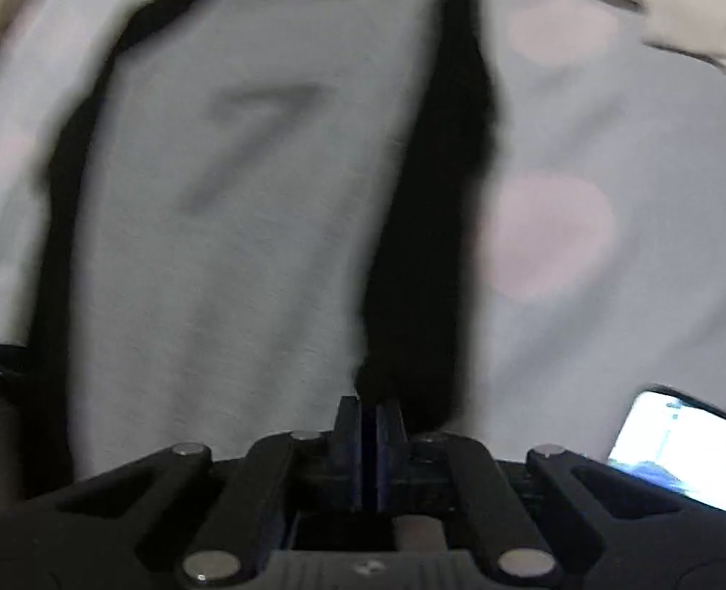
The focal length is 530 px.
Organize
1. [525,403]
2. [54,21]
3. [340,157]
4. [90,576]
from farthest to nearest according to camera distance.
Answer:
[54,21] → [340,157] → [525,403] → [90,576]

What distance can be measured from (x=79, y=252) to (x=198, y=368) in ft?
0.49

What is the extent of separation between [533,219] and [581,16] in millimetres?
164

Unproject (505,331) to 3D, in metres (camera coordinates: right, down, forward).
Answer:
(0.068, 0.017, 0.248)

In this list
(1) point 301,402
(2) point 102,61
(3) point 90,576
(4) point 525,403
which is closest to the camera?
(3) point 90,576

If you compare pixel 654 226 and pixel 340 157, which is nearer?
pixel 654 226

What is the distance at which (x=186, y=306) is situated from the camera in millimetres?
305

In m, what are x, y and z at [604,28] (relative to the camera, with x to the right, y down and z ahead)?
(0.158, -0.174, 0.294)

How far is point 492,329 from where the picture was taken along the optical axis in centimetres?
25.0

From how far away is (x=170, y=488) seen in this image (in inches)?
2.97

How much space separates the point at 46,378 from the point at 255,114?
9.22 inches

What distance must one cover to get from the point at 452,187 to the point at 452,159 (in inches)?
0.67

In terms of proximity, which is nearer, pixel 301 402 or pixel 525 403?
pixel 525 403

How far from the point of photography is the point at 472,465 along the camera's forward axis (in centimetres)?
8.8

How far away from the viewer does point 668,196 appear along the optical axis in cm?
24.6

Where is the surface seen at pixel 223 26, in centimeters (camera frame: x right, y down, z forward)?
(-11.8, -22.4, 39.9)

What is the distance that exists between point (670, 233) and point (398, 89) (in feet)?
0.60

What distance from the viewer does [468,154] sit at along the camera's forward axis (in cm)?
28.3

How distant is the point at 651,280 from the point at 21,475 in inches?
16.02

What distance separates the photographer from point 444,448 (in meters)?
0.10

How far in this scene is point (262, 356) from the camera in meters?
0.28

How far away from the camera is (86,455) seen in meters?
0.29
